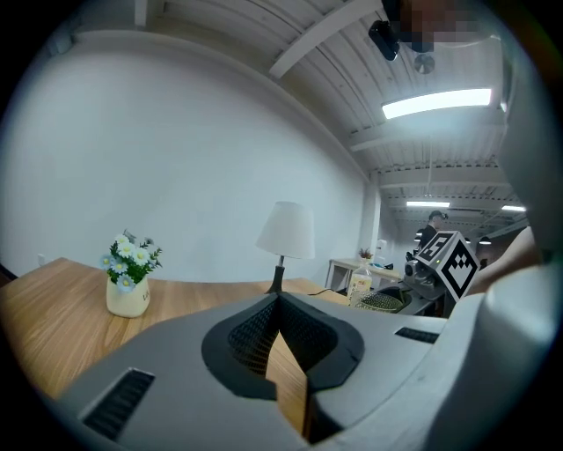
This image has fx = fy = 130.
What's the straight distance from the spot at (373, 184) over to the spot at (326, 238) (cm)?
173 cm

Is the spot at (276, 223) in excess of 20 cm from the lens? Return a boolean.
true

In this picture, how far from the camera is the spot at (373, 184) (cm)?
228 cm

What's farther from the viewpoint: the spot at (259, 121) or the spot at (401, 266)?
the spot at (401, 266)

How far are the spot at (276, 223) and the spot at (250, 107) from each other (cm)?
122 cm

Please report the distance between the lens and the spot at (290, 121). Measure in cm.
119 cm

